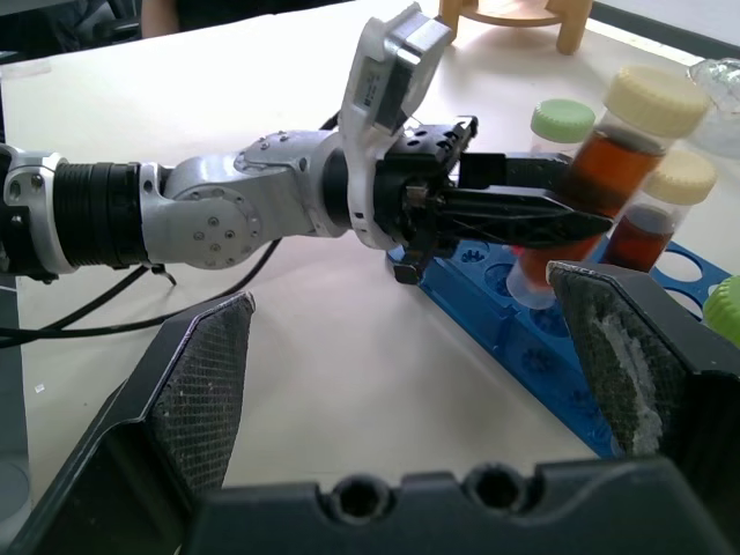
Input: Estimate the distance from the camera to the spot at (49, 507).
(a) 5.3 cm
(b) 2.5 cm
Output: (a) 5.3 cm
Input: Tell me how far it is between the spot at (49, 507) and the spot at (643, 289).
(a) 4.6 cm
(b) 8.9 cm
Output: (b) 8.9 cm
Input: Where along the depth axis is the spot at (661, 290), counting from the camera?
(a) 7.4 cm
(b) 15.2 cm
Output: (a) 7.4 cm
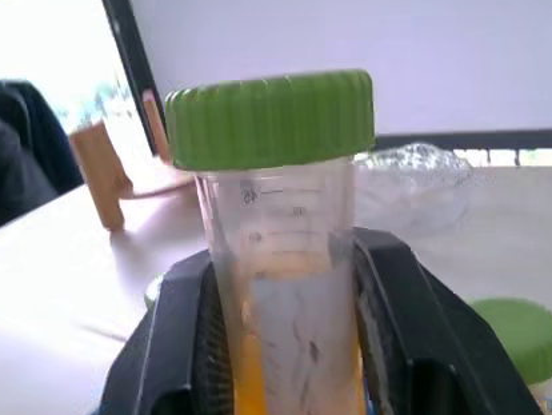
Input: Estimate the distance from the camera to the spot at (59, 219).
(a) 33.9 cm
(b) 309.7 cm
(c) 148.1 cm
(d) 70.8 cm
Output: (d) 70.8 cm
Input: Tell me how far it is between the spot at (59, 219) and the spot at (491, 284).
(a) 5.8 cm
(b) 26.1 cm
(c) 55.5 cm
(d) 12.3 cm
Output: (c) 55.5 cm
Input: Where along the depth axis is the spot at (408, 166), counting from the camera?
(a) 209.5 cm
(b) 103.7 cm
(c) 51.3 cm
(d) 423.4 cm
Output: (c) 51.3 cm
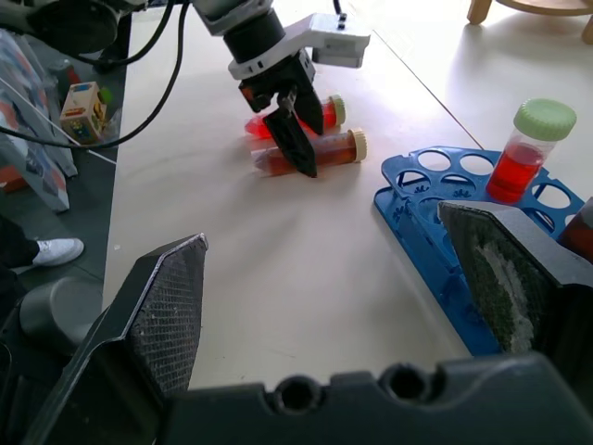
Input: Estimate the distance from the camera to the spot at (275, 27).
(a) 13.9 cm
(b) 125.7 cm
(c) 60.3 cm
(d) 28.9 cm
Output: (d) 28.9 cm
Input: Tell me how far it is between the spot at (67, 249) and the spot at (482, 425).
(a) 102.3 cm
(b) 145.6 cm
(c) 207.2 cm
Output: (b) 145.6 cm
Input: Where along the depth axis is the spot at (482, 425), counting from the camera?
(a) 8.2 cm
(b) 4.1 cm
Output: (b) 4.1 cm
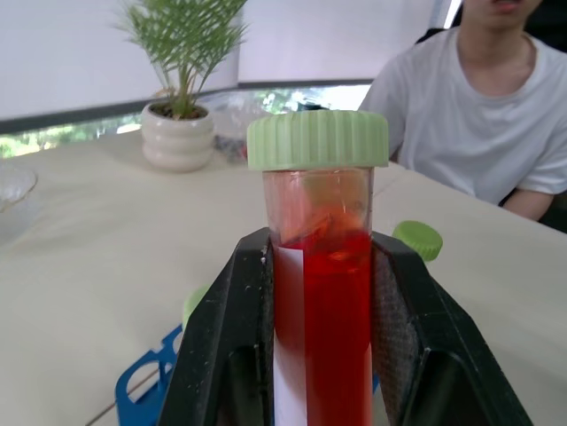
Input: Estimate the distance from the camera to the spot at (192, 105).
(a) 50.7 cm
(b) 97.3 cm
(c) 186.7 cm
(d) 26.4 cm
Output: (a) 50.7 cm
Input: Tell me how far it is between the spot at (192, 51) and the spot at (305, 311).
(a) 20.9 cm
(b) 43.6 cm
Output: (b) 43.6 cm
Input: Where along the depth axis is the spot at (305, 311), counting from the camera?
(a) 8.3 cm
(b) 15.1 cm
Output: (a) 8.3 cm
